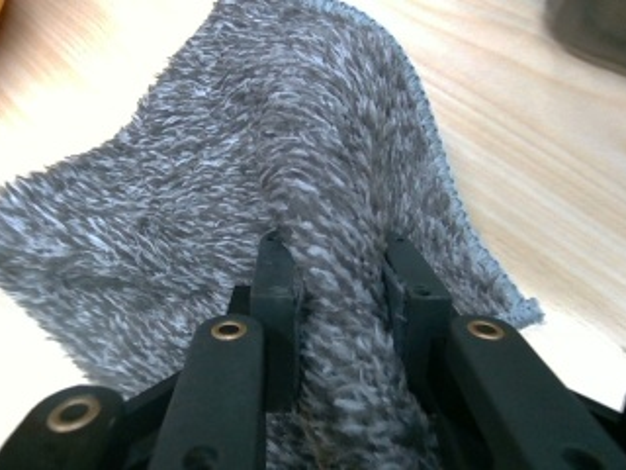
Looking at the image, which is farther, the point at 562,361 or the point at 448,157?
the point at 448,157

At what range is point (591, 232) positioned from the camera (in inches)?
5.18

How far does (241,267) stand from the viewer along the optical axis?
10.7cm

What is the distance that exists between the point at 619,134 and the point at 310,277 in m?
0.124

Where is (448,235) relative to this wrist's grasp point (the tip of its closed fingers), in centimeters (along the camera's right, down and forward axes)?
(3.2, -0.6, 0.1)

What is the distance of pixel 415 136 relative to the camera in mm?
134

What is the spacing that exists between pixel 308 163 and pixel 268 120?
0.099 feet

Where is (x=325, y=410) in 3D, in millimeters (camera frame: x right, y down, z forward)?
(2, 34, 83)

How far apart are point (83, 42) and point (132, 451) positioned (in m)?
0.187

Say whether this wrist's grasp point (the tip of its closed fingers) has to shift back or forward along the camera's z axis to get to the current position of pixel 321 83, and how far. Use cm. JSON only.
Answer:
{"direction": "forward", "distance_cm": 2.8}

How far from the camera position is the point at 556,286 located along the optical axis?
0.409 ft

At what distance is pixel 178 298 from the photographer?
10.7cm

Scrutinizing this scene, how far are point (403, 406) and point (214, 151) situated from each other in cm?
9.9

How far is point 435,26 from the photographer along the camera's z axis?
17.3 cm

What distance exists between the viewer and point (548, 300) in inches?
4.84

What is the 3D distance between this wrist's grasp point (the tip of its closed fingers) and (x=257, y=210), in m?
0.024

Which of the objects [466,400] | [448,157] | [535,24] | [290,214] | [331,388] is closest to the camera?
[466,400]

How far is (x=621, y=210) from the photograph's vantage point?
0.441ft

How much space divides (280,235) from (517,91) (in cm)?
11.0

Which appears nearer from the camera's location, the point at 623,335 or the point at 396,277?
the point at 396,277

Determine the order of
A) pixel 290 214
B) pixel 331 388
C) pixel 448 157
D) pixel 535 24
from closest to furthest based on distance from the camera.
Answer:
pixel 331 388
pixel 290 214
pixel 448 157
pixel 535 24

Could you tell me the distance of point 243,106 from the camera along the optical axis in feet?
0.488

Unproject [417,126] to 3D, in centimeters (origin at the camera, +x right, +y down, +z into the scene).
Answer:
(3.3, -3.4, 13.6)

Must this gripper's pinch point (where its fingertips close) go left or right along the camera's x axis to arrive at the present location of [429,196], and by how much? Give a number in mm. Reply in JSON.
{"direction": "right", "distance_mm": 29}

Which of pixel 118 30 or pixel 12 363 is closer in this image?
pixel 12 363

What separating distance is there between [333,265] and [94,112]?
130 millimetres

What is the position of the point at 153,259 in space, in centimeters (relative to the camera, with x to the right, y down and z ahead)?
(-4.5, 0.7, 11.7)
